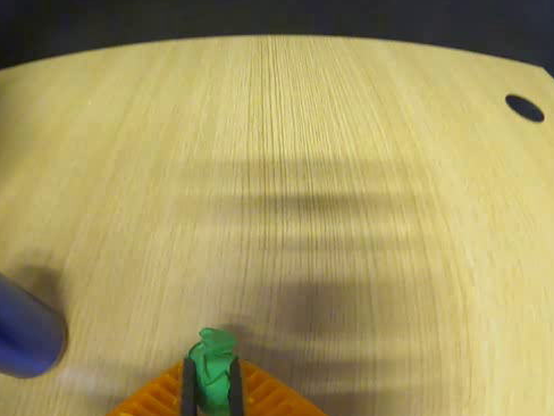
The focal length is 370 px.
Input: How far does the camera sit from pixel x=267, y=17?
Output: 36.0 centimetres
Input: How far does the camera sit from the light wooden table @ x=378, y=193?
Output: 24.3 centimetres
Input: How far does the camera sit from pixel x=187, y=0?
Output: 31.0 centimetres
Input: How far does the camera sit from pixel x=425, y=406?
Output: 16.3 centimetres
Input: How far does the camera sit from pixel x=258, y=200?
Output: 23.5 centimetres
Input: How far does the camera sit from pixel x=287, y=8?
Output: 35.2 centimetres
